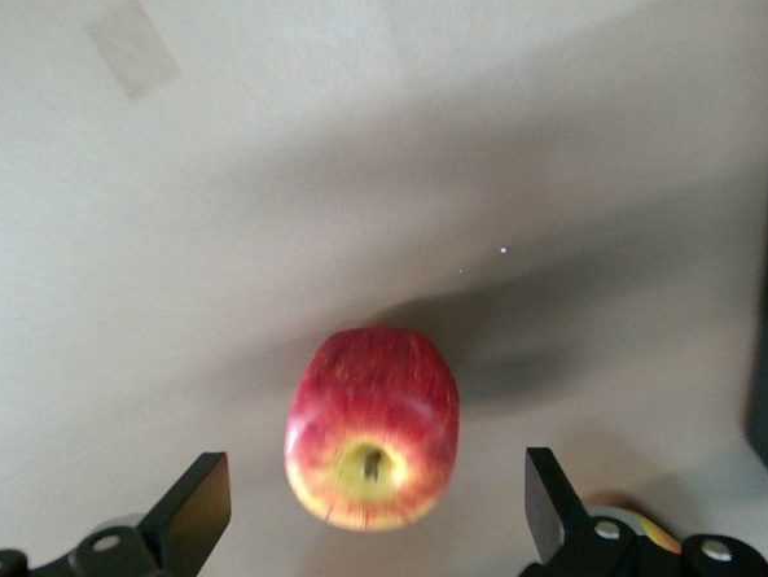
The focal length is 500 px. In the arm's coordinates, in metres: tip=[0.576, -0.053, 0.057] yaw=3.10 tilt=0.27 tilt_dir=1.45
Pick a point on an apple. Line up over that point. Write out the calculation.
Apple: at (374, 411)
Going straight down, the gripper lands at: (382, 446)
Error right in the picture ≈ -0.003 m
Error up in the picture ≈ 0.013 m
Picture right, in the arm's axes = (cos(yaw), sin(yaw)) = (cos(3.10), sin(3.10)) = (-0.999, 0.042)
Picture up, in the arm's axes = (-sin(yaw), cos(yaw)) = (-0.042, -0.999)
Move = error right × picture right + error up × picture up = -0.003 × (-0.999, 0.042) + 0.013 × (-0.042, -0.999) = (0.002, -0.013) m
Target = tip + move = (0.576, -0.053) + (0.002, -0.013) = (0.578, -0.066) m
Length of the move = √(0.002² + (-0.013)²) = 0.013 m
Lined up before moving (within 0.02 m)? 0.013 < 0.02, so yes
